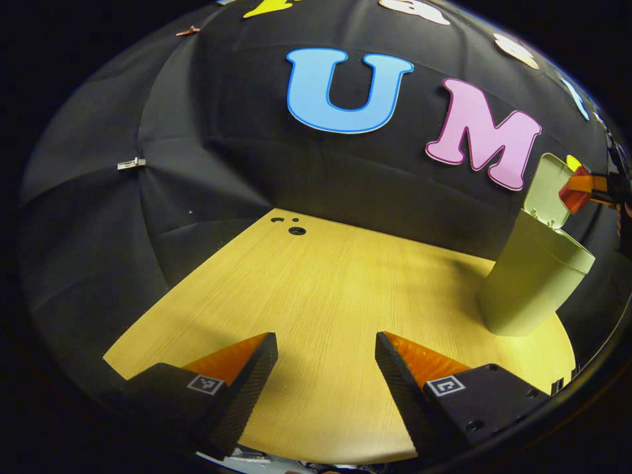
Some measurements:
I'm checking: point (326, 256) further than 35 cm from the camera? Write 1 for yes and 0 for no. 1
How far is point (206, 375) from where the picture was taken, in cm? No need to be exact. 8 cm or so.
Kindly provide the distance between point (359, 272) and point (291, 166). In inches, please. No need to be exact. About 16 in apart.
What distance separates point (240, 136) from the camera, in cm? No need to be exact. Estimated at 56 cm.
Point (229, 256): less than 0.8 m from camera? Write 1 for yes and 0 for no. 1
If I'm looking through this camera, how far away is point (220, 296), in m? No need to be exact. Estimated at 0.35 m.
